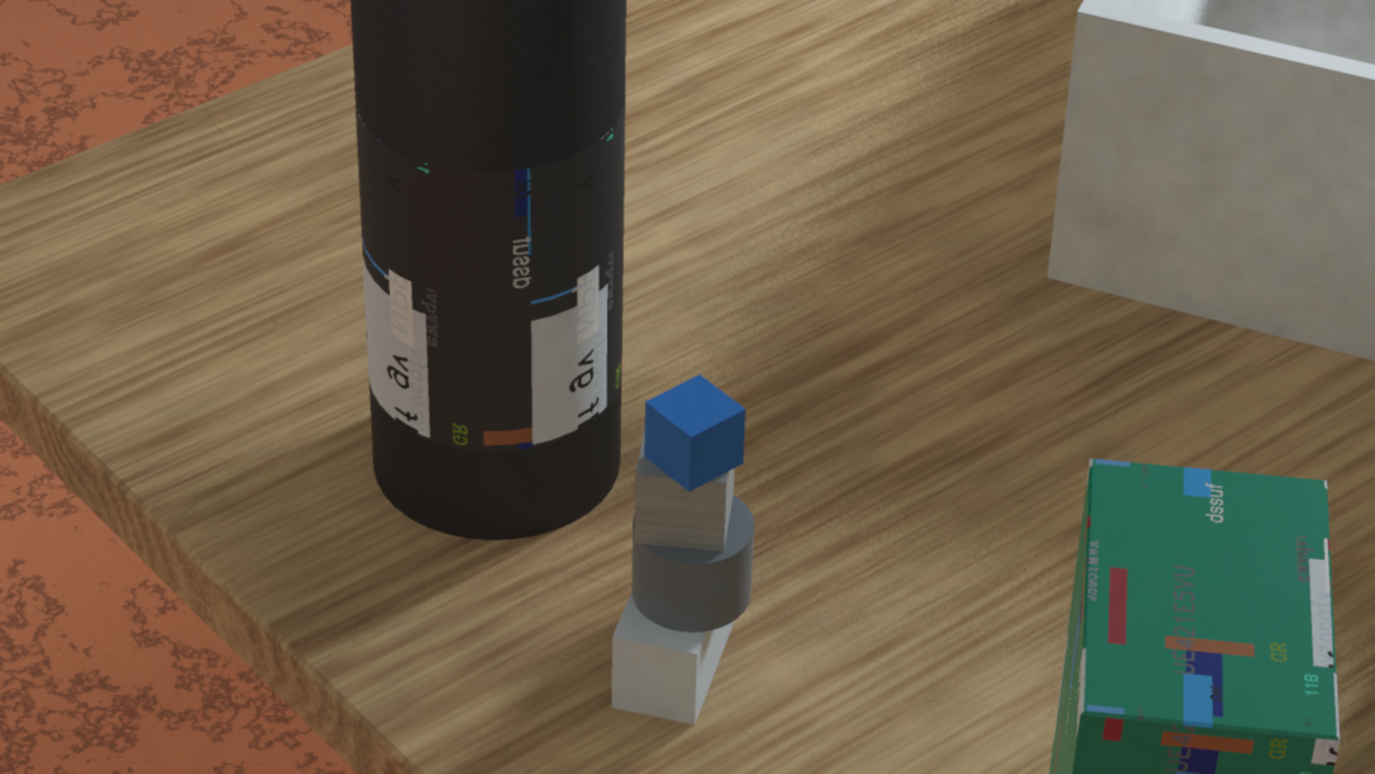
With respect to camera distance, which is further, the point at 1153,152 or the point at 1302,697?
the point at 1153,152

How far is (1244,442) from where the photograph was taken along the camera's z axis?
3.883ft

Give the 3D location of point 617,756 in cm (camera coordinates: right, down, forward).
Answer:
(-2.3, 11.9, 105.3)

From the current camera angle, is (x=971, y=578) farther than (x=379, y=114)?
Yes

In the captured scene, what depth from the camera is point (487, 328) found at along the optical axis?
1075 millimetres

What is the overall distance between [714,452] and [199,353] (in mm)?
273

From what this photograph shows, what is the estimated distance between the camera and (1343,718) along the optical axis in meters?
1.07

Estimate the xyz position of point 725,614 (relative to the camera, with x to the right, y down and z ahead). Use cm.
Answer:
(1.2, 7.3, 105.2)

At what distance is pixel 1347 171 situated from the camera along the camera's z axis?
46.42 inches

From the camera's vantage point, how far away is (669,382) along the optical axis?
3.947 feet

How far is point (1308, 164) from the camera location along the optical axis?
1.18 meters

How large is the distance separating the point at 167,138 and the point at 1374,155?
478 mm

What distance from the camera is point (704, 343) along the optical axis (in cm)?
122.2

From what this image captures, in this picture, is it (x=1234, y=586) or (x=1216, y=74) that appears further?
(x=1216, y=74)

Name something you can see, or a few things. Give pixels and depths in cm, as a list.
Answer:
- cube [694,432]: 100.6 cm

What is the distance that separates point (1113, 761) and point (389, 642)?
33.5 cm

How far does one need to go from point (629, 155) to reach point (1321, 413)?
29.9cm

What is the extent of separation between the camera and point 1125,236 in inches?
48.55
